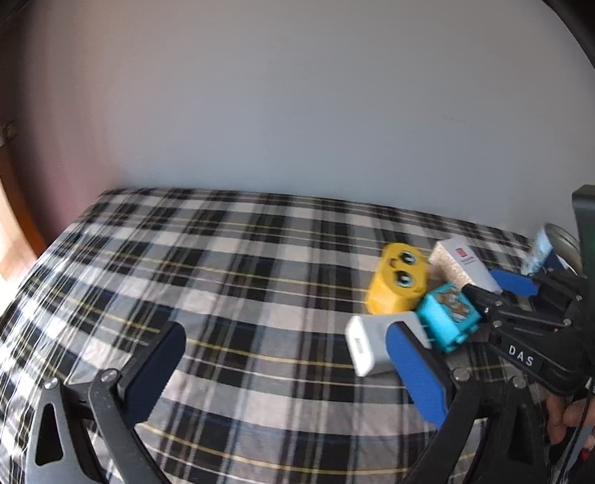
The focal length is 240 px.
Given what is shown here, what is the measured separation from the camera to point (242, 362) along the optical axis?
141mm

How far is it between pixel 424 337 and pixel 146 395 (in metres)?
0.16

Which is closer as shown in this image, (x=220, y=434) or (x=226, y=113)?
(x=220, y=434)

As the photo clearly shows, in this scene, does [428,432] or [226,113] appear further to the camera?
[226,113]

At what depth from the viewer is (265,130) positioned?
0.905 feet

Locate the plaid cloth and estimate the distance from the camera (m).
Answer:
(229, 285), 0.192 m

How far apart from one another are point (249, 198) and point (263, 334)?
0.631 ft

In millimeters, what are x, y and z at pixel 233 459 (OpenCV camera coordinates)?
(-34, 119, 90)

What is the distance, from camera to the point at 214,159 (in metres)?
0.30

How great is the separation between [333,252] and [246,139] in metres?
0.18

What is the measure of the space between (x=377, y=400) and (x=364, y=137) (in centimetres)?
27.1

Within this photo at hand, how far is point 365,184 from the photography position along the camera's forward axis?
1.007 feet

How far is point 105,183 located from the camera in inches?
13.08

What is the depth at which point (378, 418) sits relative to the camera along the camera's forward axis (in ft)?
0.37

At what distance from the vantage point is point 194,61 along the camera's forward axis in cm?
22.1

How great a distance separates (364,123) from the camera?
10.19 inches

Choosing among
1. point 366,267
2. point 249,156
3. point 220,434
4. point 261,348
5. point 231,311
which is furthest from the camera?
point 249,156

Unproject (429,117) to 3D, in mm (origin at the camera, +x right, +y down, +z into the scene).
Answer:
(165, -155, 239)
